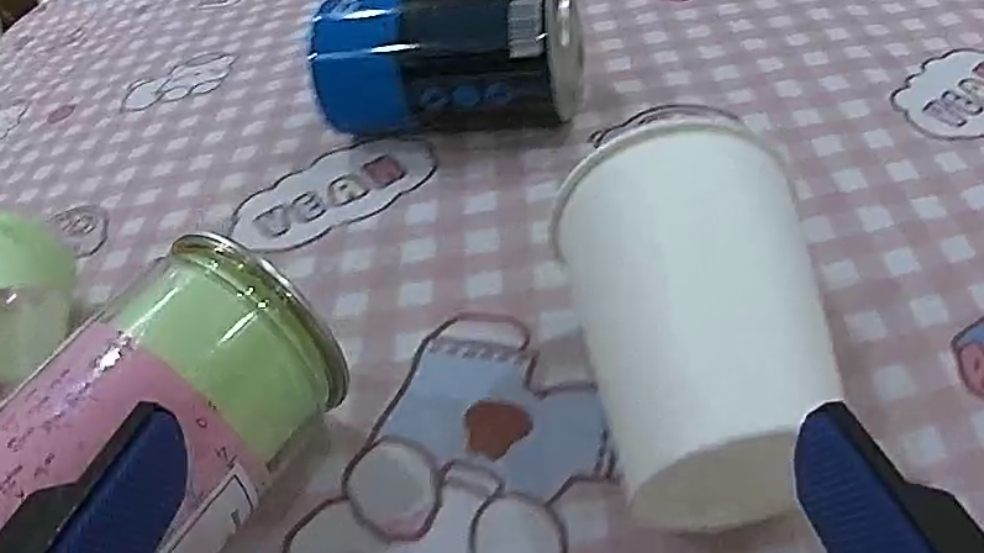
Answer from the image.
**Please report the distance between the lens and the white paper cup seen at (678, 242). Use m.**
That's 0.176 m.

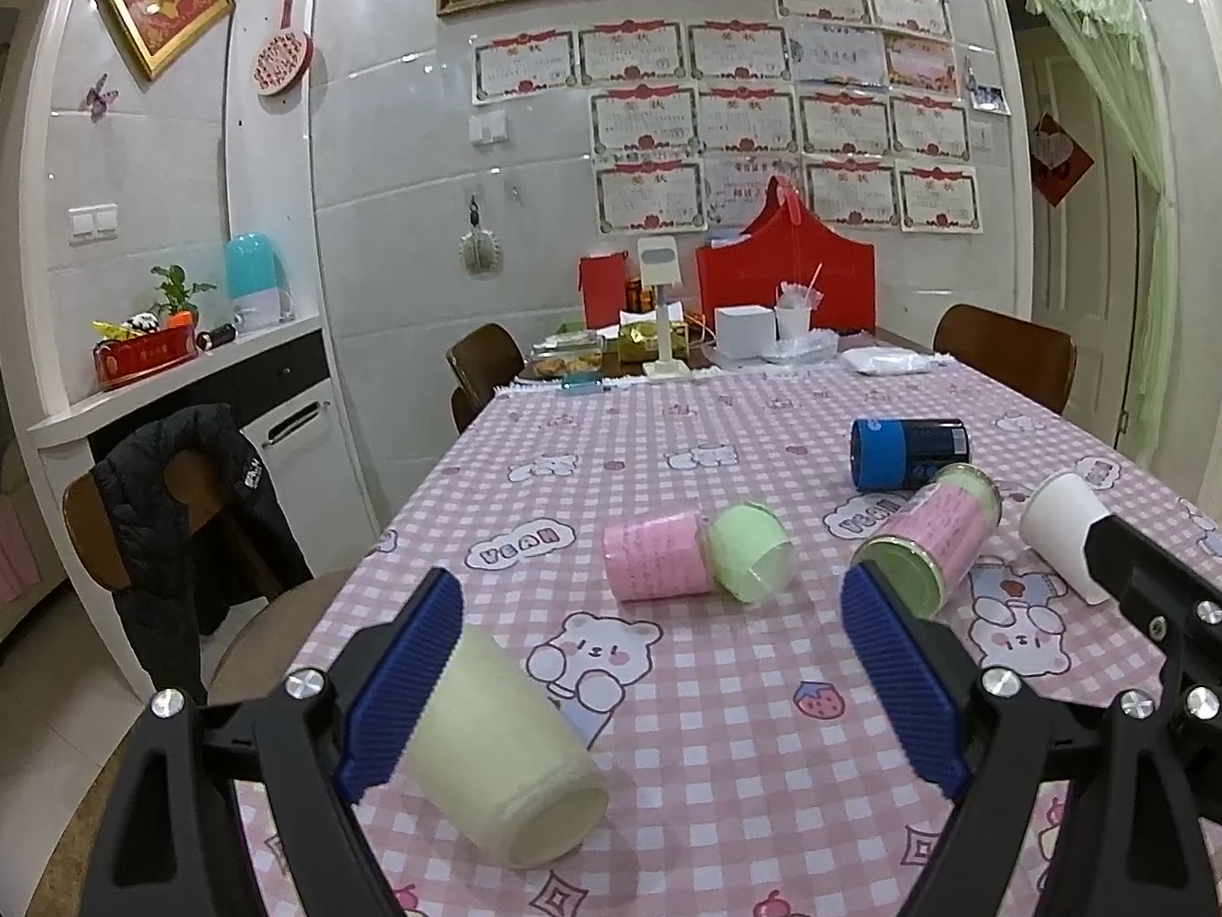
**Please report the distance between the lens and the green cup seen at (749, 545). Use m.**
That's 0.334 m.

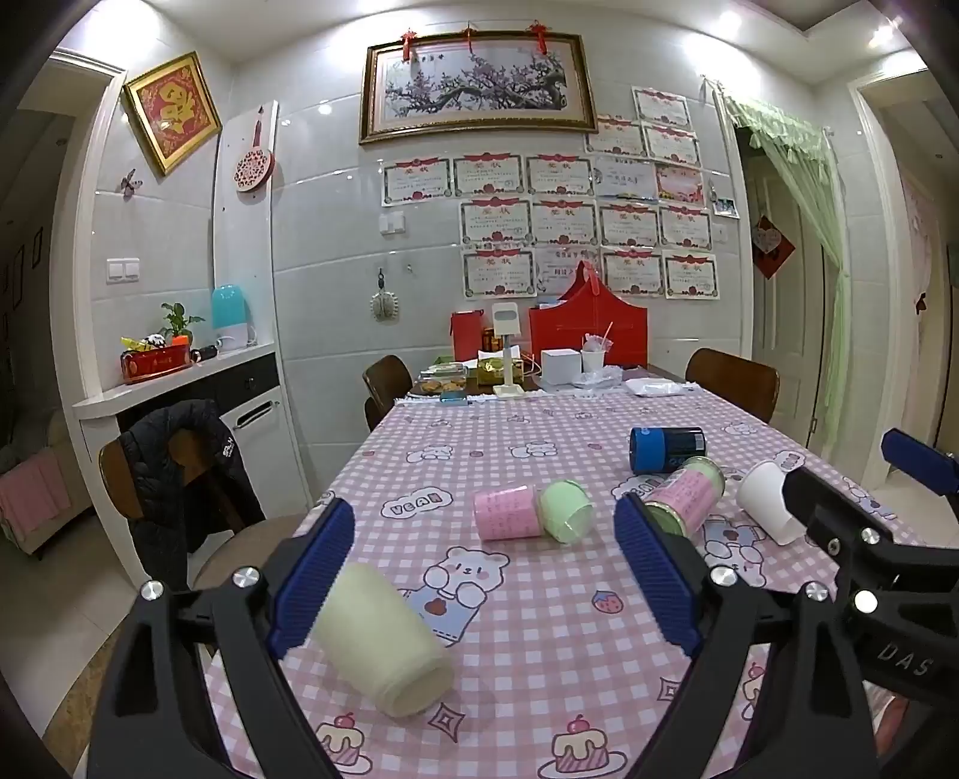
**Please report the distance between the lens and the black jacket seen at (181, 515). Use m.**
That's 0.657 m.

